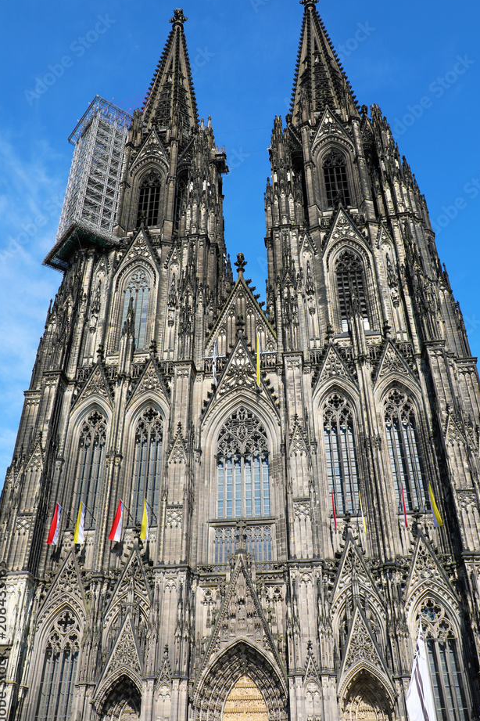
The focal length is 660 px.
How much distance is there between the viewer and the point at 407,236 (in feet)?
108

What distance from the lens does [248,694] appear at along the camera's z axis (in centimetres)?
2474

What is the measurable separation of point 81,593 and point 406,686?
504 inches

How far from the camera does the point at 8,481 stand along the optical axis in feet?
94.9

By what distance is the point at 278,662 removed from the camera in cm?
2400

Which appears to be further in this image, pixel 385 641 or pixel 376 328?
pixel 376 328

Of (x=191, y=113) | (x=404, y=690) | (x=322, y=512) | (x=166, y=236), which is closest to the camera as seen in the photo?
(x=404, y=690)

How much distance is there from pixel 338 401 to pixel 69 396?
502 inches

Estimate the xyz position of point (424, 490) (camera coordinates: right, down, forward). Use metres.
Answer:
(7.62, 5.35, 27.14)

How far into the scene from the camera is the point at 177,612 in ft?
80.6

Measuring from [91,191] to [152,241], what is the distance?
20.9ft

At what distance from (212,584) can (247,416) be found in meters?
7.71

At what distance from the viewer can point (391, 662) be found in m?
23.5

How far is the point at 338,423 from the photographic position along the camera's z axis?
29.3m

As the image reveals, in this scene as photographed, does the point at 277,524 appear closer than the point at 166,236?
Yes

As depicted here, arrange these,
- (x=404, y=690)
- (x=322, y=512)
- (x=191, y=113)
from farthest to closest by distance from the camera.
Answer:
(x=191, y=113)
(x=322, y=512)
(x=404, y=690)

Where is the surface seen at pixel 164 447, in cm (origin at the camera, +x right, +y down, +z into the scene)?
(-342, 393, 2989)

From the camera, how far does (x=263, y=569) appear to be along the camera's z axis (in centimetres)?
2616

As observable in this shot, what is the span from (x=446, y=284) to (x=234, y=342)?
11.1 metres

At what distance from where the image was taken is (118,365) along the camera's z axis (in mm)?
32356

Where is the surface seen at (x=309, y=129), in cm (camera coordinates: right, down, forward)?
(418, -1395, 3966)

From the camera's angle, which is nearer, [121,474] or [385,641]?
[385,641]

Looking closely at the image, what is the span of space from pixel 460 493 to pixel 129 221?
24.0 meters
